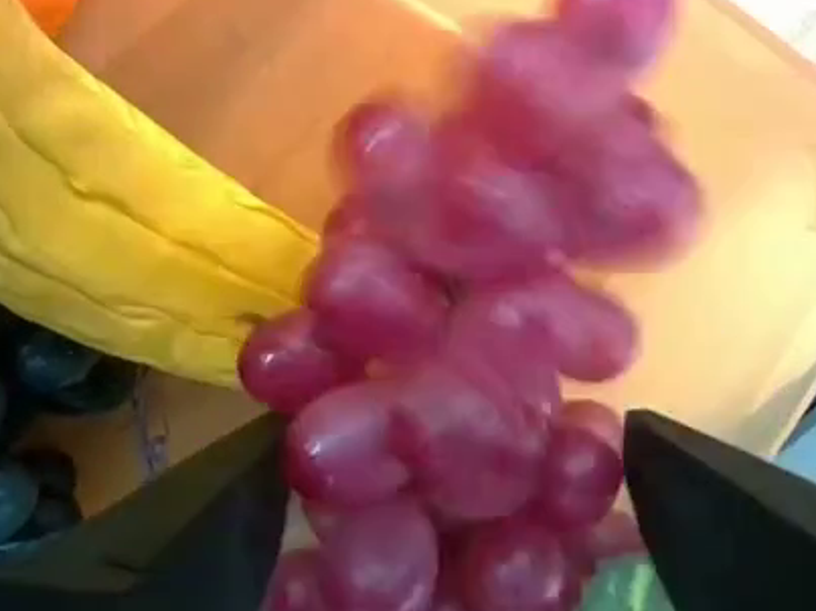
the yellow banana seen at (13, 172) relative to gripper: 6 centimeters to the left, then 4 centimeters up, then 1 centimeter back
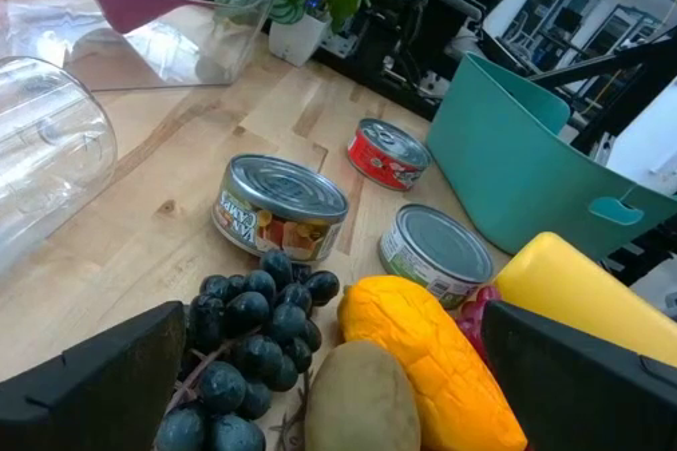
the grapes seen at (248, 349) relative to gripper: 3 centimeters to the left, then 5 centimeters down, then 6 centimeters forward
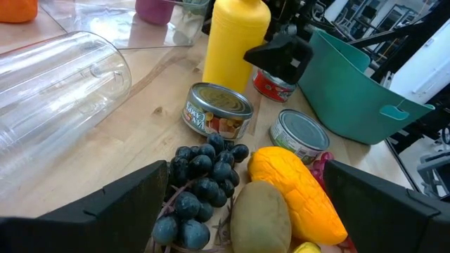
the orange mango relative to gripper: 6 centimeters to the right, then 7 centimeters down, then 8 centimeters forward
